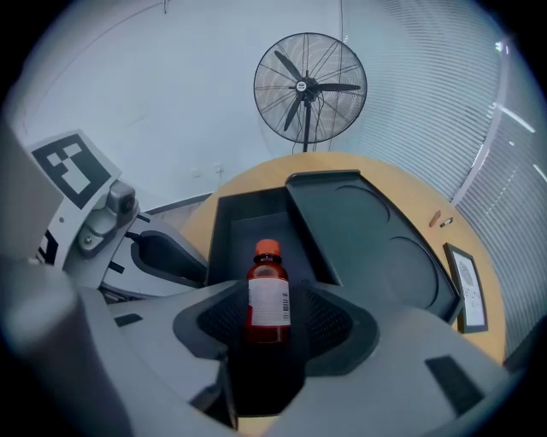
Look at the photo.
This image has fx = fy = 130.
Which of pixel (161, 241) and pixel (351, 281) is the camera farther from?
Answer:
pixel (161, 241)
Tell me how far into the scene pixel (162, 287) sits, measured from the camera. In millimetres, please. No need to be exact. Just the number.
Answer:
78
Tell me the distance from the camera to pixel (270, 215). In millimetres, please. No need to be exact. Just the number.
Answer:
227
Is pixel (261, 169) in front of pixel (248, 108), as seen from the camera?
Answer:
yes
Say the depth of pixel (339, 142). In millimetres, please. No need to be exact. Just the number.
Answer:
977
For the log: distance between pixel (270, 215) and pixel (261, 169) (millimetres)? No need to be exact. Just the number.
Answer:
210
